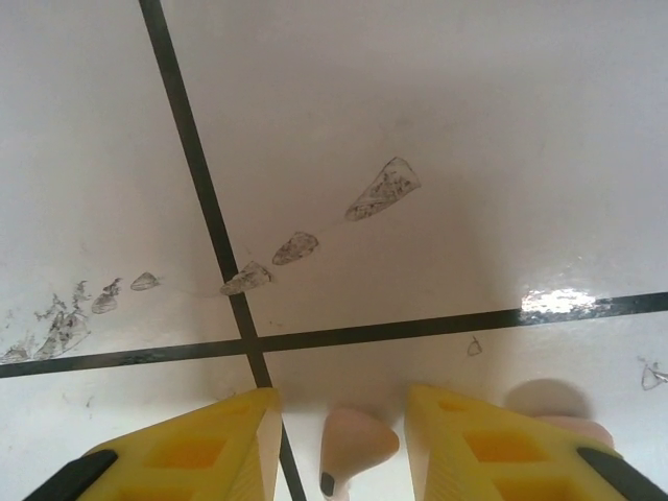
Q1. Could you tell me how far apart the point at (600,453) and the point at (43,128) really are? Answer in inches. Answer in JSON.
A1. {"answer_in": 4.6}

Q2. Does the point at (43,128) lie beyond 1 in of the camera? Answer in JSON.
A2. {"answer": true}

Q3. What's the camera's distance to the point at (600,453)? Answer in inches. Answer in JSON.
A3. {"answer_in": 2.4}

Q4. In this picture, how far from the camera is the point at (626,88)? Answer in inches. Answer in JSON.
A4. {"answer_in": 2.6}

Q5. Find the distance between the point at (63,140) and the point at (664,186). Answer in inches. Answer in JSON.
A5. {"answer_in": 4.5}

Q6. How much is the distance from the point at (68,41) to the point at (381,316)? Answer in inches. Answer in JSON.
A6. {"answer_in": 3.2}

Q7. Check: the point at (664,186) nearer than 5 in to camera? Answer in JSON.
A7. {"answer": true}

